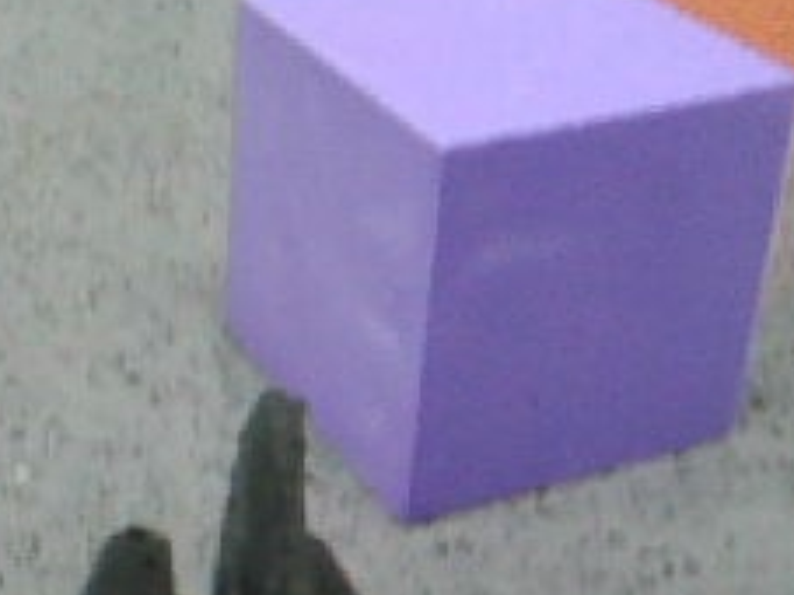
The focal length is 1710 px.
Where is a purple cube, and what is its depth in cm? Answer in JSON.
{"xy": [505, 169], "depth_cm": 22.2}
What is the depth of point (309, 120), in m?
0.246
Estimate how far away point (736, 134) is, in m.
0.237
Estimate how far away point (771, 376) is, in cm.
28.2
